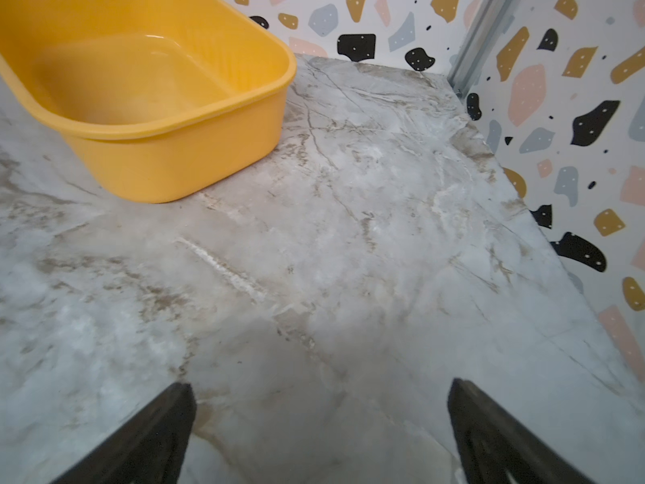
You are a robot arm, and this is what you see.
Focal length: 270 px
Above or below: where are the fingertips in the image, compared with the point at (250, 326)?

below

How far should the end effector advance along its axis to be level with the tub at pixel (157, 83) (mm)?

about 238 mm

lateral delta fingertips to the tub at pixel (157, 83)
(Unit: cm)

left by 16.5 cm

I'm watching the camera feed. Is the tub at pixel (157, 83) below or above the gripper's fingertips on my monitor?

above

